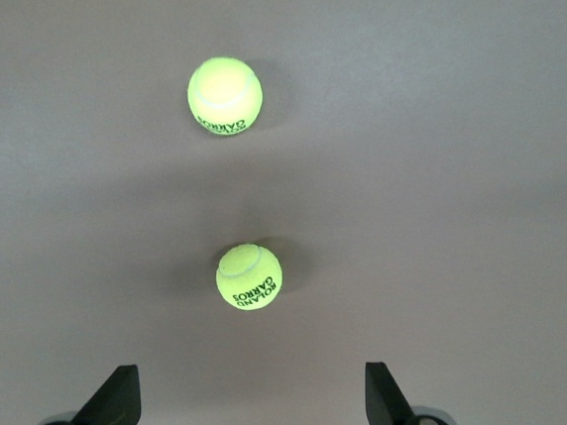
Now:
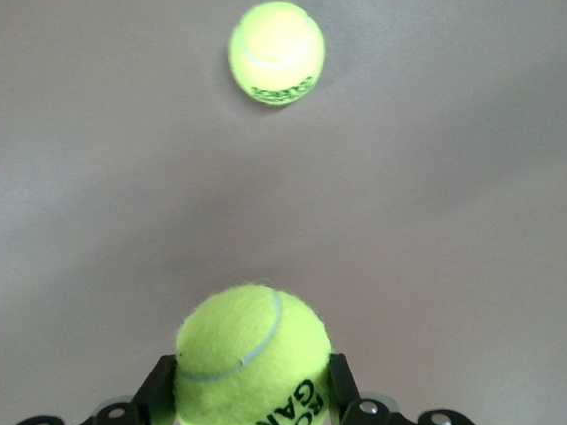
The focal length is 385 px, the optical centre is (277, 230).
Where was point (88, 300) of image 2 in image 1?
[37, 247]
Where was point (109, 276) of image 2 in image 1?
[59, 232]
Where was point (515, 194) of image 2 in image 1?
[400, 254]
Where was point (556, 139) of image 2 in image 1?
[439, 218]
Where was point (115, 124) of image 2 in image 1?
[94, 113]
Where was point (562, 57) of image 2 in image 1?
[453, 157]
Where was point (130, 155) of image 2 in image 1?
[100, 140]
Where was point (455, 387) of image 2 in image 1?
[324, 404]
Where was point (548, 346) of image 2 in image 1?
[407, 388]
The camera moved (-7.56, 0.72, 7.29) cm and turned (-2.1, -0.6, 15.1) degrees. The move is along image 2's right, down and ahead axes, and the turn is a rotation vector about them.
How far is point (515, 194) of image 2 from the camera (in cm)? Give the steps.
Match in image 1: (400, 254)
Lens distortion: small
Without the rotation = (400, 254) rotated by (2.1, 0.6, -15.1) degrees = (405, 207)
Disparity in x = 405 - 515 = -110 px
Pixels from centre = 405 - 277 = 128 px
Depth = (focal length * move right - pixels from centre * move ahead) / disparity = (385 * (-7.56) - 128 * 7.29) / (-110) = (-2910.6 - 933.12) / (-110) = -3843.72 / (-110) = 34.9 cm
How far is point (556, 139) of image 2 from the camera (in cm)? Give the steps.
Match in image 1: (439, 218)
Lens distortion: small
Without the rotation = (439, 218) rotated by (2.1, 0.6, -15.1) degrees = (434, 161)
Disparity in x = 434 - 556 = -122 px
Pixels from centre = 434 - 277 = 157 px
Depth = (focal length * move right - pixels from centre * move ahead) / disparity = (385 * (-7.56) - 157 * 7.29) / (-122) = (-2910.6 - 1144.53) / (-122) = -4055.13 / (-122) = 33.2 cm
